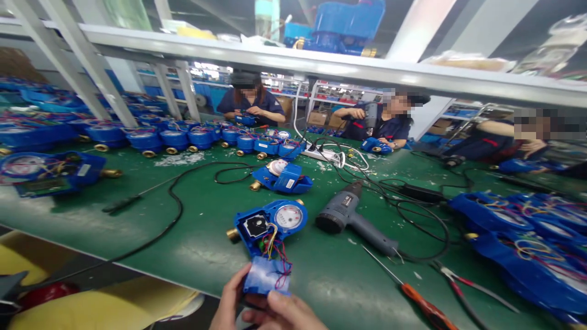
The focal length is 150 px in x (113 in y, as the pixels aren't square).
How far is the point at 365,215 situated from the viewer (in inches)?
17.36

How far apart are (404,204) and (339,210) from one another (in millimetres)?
226

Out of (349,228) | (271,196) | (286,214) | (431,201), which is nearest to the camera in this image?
(286,214)

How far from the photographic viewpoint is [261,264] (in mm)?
248

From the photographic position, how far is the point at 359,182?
1.714 ft

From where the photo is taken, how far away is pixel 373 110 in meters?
0.93

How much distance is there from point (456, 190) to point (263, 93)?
4.466 ft

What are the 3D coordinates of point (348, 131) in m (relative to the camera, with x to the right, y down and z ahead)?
(0.471, -0.420, 1.324)

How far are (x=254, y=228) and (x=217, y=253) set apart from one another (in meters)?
0.11

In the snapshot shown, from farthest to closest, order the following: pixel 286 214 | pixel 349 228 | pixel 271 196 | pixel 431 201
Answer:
pixel 431 201, pixel 271 196, pixel 349 228, pixel 286 214

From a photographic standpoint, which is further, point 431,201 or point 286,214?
point 431,201

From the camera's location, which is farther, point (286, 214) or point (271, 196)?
point (271, 196)

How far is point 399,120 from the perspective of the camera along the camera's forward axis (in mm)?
1088

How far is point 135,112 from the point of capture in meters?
0.79

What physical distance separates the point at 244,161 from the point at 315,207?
0.40m

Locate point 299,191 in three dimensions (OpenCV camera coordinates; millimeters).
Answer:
(10, 105, 459)

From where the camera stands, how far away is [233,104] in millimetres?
1075

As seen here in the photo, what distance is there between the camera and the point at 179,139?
1.974 feet

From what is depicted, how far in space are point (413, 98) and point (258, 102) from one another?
3.491ft

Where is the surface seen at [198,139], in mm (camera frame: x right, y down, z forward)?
(-416, -154, 623)

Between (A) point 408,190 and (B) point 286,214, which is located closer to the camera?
(B) point 286,214

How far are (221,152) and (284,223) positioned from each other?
0.56 metres

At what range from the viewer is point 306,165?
67.5cm
